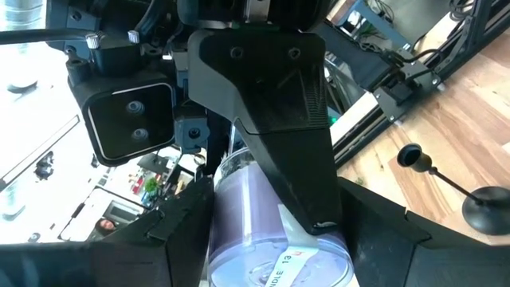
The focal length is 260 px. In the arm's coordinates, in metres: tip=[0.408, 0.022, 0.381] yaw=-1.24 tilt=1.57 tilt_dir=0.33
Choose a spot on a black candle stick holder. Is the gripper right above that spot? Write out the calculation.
Black candle stick holder: pixel (486, 206)
Spot straight below the gripper: (280, 191)
Offset right in the image ≈ 0.053 m
Offset up in the image ≈ 0.207 m, after correcting for the viewing angle (in raw pixels, the point is below the landing spot)
Image right, in the arm's axes = (cos(yaw), sin(yaw)) = (cos(-1.24), sin(-1.24)) = (0.325, -0.946)
Image up, in the arm's axes = (-sin(yaw), cos(yaw)) = (0.946, 0.325)
Move = offset right × image right + offset up × image up = 0.053 × (0.325, -0.946) + 0.207 × (0.946, 0.325) = (0.213, 0.017) m
Target = tip + move = (0.408, 0.022) + (0.213, 0.017) = (0.621, 0.039) m
Length of the move = √(0.213² + 0.017²) = 0.214 m
Lined up (within 0.02 m)? 0.214 ≥ 0.02, so no
